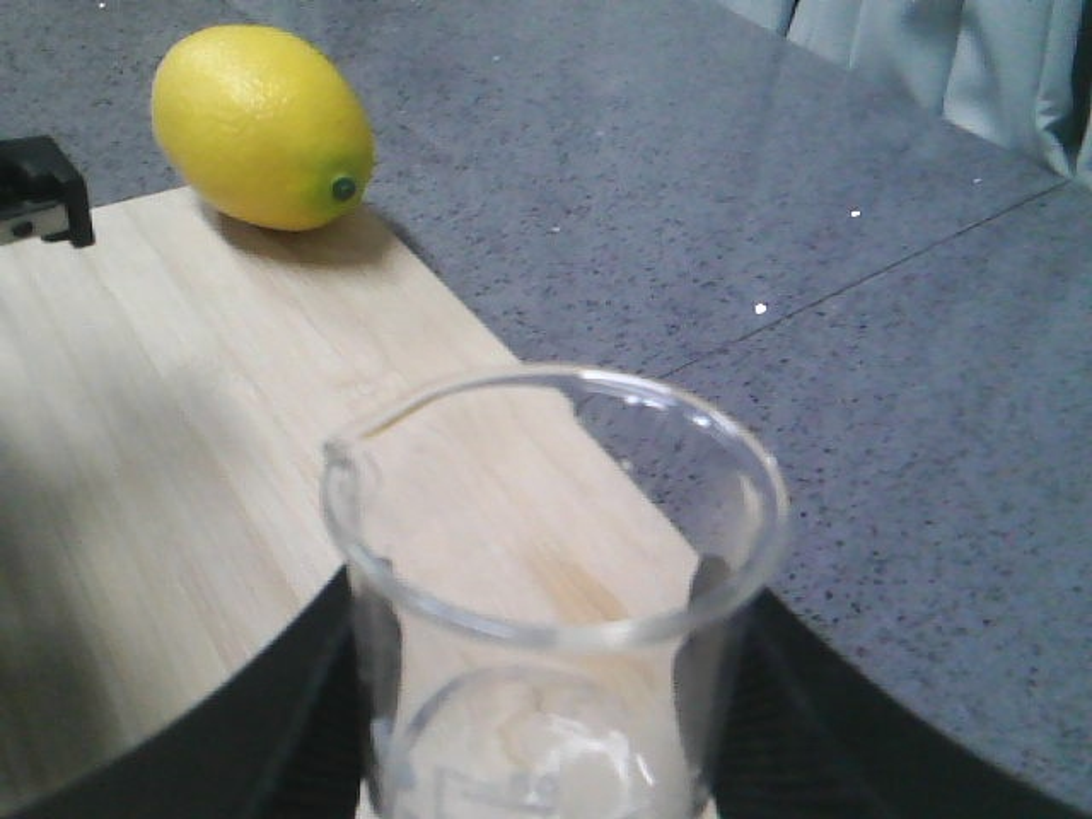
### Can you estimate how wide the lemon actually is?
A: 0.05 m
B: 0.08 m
B

